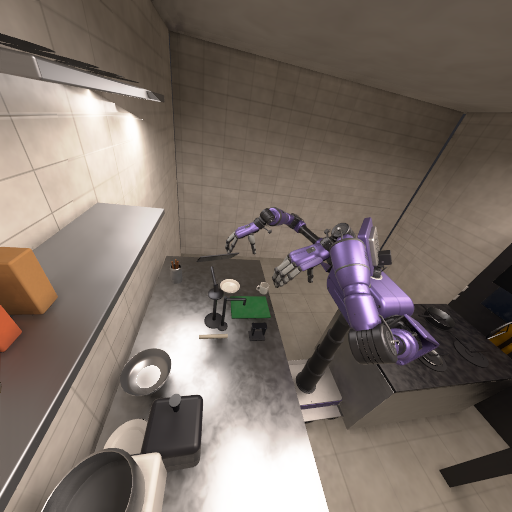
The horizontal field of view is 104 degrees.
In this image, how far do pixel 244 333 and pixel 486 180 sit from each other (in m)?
3.987

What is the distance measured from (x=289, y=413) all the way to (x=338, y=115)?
361.0 centimetres

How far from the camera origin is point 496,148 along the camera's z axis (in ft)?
9.034

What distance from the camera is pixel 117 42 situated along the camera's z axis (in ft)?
3.706

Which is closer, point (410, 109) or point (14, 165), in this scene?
point (14, 165)

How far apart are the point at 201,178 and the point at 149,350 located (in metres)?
2.588

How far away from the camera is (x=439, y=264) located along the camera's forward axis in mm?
3369

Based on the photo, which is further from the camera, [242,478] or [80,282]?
[242,478]

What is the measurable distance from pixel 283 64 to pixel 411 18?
174.8 cm

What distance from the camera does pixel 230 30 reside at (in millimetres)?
1866

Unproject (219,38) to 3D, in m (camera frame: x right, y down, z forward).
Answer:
(-0.391, -2.329, 2.125)

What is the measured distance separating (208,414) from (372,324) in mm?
1102

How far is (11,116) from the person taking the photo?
0.574 metres

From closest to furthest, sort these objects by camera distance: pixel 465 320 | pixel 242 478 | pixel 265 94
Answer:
1. pixel 242 478
2. pixel 465 320
3. pixel 265 94

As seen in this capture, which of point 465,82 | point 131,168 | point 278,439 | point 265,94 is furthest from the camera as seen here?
point 265,94

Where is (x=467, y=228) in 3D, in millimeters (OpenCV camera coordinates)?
(3221, -419, 3023)

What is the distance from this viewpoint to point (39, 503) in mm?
746

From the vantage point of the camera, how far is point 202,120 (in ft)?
8.866

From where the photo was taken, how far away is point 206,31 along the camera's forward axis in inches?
79.02

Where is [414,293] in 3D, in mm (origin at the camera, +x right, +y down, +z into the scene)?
(3000, 710, 3756)

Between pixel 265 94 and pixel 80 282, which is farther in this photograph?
pixel 265 94

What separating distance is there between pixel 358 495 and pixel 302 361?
104.2 centimetres

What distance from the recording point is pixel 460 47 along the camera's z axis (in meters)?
1.376
